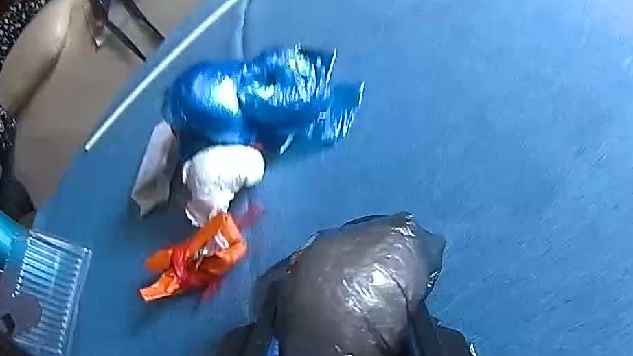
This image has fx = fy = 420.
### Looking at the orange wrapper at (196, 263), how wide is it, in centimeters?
3.3 cm.

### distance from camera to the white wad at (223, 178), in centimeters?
24.7 cm.

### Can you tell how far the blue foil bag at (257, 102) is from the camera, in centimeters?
25.8 cm.

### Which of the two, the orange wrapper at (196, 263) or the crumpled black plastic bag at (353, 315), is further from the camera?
The orange wrapper.

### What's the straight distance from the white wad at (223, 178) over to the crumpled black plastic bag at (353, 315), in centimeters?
17.7 cm.

